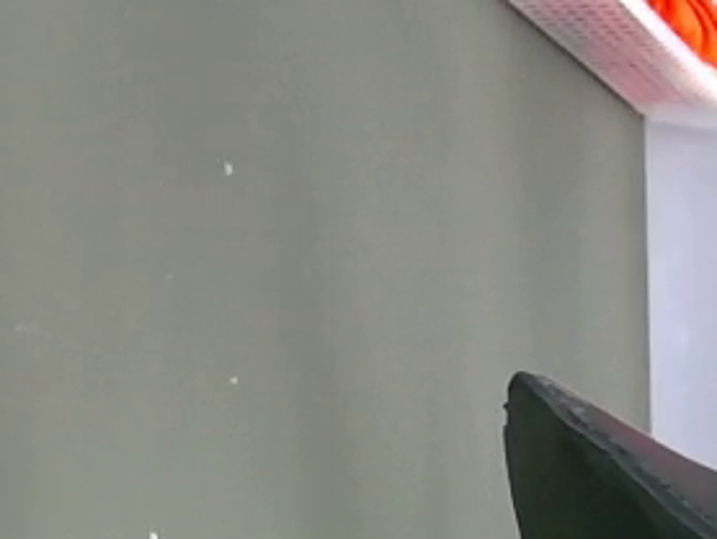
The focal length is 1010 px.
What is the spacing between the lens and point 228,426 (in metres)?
0.499

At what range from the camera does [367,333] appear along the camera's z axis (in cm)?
59.3

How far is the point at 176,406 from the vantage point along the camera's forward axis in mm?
472

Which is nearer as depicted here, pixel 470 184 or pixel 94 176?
pixel 94 176

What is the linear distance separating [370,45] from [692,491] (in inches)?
21.03

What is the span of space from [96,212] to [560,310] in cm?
43.6

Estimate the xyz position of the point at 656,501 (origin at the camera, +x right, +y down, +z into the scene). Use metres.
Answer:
(0.028, 0.022, 0.101)

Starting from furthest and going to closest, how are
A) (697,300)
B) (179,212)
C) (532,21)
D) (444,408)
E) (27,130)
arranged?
1. (697,300)
2. (532,21)
3. (444,408)
4. (179,212)
5. (27,130)

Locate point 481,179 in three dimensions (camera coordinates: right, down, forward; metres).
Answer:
(0.081, -0.061, 0.704)

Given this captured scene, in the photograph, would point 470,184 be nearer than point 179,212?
No

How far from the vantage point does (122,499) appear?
44.3cm

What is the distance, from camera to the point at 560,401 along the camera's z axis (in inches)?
5.23

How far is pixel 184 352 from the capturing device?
18.84 inches

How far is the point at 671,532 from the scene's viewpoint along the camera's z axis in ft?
0.318

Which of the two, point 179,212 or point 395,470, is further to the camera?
point 395,470

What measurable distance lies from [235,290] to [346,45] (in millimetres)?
175

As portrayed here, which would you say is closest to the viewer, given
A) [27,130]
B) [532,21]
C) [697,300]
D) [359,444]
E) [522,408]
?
[522,408]

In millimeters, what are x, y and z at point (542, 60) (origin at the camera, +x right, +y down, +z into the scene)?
(137, -158, 786)

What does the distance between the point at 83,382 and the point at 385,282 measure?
9.00 inches

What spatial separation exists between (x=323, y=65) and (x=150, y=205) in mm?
159

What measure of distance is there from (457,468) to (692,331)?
1.174 feet

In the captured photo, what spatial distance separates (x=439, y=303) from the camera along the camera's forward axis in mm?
655

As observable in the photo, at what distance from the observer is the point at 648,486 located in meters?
0.104
